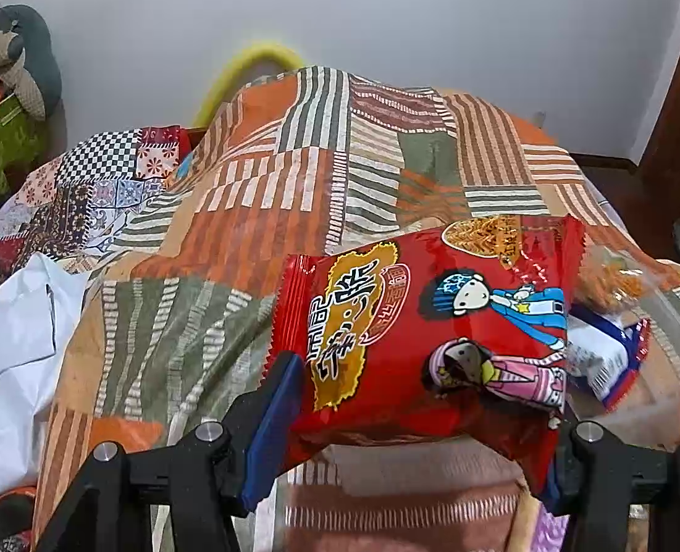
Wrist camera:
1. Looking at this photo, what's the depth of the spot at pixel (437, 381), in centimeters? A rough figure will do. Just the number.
9
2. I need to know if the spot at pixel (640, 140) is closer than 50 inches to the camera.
No
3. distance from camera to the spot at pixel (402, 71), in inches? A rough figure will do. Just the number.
54
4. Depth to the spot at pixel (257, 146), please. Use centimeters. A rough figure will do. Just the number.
52
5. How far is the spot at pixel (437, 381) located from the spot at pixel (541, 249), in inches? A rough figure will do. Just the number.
2
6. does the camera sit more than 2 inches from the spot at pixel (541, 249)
Yes
